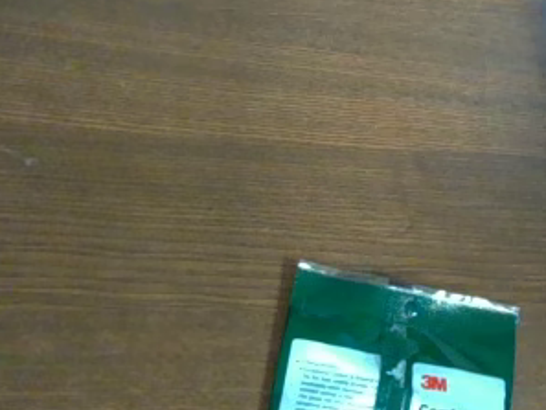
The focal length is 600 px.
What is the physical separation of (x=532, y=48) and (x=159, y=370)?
32.8 centimetres

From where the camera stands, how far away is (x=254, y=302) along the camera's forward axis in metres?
0.348

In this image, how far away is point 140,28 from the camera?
0.398 m

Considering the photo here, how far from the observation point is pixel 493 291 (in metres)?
0.355

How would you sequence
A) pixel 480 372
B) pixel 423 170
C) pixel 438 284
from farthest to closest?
pixel 423 170 > pixel 438 284 > pixel 480 372

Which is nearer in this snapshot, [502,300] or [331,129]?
[502,300]

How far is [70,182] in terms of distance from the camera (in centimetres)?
36.5

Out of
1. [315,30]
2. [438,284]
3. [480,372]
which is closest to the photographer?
[480,372]

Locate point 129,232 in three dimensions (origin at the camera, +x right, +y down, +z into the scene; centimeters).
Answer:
(-8.0, 1.6, 35.8)

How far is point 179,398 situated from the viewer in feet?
1.084

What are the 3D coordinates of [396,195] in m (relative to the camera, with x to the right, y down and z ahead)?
(0.078, -0.006, 0.372)

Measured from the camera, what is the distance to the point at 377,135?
38.3 centimetres

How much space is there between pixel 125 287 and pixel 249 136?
0.115 m

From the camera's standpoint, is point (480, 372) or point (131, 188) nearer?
point (480, 372)

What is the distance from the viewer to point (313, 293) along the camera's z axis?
346mm

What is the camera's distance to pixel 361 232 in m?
0.363

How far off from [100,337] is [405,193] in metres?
0.196

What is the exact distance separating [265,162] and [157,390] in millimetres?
146

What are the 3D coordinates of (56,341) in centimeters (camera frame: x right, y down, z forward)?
(-11.4, 7.3, 33.7)

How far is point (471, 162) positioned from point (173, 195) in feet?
0.621

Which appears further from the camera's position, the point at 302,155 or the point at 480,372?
the point at 302,155

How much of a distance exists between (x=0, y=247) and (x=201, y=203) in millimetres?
110

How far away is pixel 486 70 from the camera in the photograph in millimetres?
402
